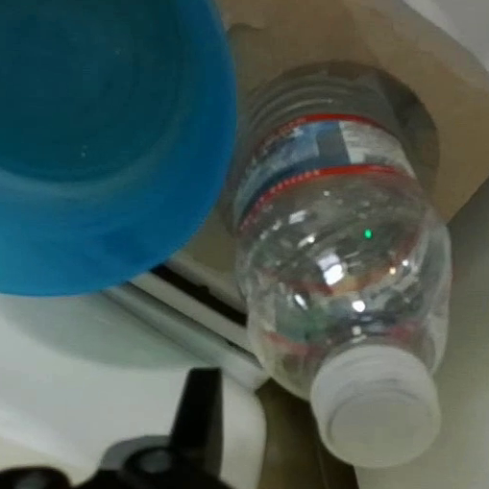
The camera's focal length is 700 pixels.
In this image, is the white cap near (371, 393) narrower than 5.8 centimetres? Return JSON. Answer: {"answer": true}
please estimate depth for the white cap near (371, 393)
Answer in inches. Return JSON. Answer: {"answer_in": 7.0}
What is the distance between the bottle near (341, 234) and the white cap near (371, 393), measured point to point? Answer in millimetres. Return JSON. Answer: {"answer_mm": 45}
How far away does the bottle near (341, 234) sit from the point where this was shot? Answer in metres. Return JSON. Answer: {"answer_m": 0.194}
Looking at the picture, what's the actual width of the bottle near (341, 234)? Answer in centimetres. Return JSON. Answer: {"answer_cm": 6.3}
